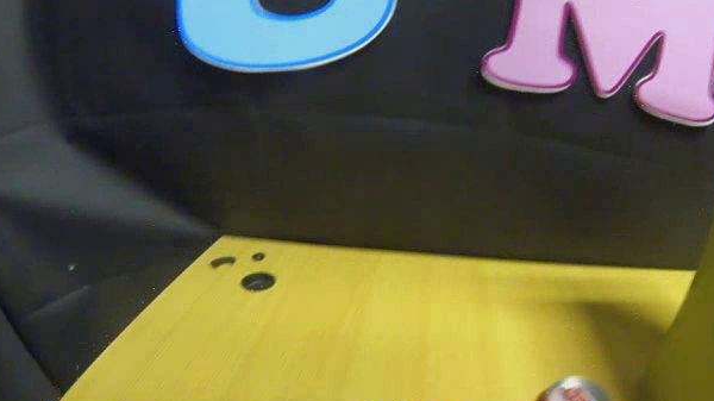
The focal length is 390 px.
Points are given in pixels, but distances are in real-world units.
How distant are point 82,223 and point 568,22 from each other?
82.2 cm

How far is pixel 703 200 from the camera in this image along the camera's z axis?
40.4 centimetres

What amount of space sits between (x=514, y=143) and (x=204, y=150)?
44.5cm

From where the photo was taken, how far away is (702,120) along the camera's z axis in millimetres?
352

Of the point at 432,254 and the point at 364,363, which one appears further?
the point at 432,254

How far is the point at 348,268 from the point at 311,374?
242mm

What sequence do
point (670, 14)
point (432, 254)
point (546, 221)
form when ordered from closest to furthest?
point (670, 14), point (546, 221), point (432, 254)

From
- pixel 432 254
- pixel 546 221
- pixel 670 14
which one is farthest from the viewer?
pixel 432 254

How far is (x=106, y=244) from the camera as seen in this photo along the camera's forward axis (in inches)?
23.40

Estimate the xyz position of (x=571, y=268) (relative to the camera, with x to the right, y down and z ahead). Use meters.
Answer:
(0.364, 0.124, 0.564)

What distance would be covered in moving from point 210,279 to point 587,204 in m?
0.590

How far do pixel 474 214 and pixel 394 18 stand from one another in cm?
32.8

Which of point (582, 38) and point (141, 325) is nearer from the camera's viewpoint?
point (582, 38)

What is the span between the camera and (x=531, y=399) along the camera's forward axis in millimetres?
313

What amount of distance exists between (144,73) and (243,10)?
191 mm

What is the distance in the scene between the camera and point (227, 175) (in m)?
0.570

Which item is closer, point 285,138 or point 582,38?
point 582,38

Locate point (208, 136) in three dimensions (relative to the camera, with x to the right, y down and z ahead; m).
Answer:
(-0.221, -0.113, 0.533)

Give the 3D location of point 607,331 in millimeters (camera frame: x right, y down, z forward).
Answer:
(336, 193, 403)

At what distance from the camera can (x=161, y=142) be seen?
546 millimetres

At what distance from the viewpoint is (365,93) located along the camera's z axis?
1.537 ft

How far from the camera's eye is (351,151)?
0.516 m

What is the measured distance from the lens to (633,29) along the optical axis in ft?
1.107
